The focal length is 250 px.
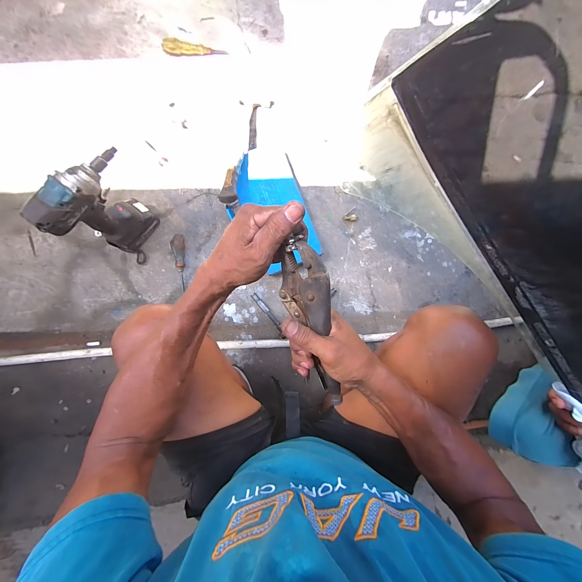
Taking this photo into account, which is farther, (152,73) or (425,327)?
(152,73)

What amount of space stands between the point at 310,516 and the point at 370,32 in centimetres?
103.9

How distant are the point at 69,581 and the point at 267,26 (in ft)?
3.348

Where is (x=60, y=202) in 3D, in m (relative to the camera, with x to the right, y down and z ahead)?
(-0.367, -0.140, 0.391)

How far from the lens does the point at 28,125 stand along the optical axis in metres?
0.660

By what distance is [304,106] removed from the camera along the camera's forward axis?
2.133 ft

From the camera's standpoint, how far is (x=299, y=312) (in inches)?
11.84

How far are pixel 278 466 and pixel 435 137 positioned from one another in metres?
0.485

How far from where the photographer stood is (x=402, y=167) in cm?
39.4

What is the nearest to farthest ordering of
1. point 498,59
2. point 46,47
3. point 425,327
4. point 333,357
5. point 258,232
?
point 258,232 < point 333,357 < point 425,327 < point 46,47 < point 498,59

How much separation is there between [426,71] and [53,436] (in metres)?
1.020

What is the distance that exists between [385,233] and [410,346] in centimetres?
41.2

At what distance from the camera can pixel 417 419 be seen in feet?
0.965

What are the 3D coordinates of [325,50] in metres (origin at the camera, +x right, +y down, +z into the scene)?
(0.092, -0.651, 0.667)

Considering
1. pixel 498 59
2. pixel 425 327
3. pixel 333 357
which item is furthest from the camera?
pixel 498 59

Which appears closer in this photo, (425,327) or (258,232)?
(258,232)

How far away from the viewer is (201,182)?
2.146 ft

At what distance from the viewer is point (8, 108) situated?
0.635 m

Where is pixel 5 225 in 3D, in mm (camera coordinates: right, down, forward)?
(-691, -159, 596)

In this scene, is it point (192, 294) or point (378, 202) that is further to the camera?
point (378, 202)

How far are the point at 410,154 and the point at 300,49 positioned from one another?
0.548 metres

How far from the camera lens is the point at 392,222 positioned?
0.681m

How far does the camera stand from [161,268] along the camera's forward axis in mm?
638
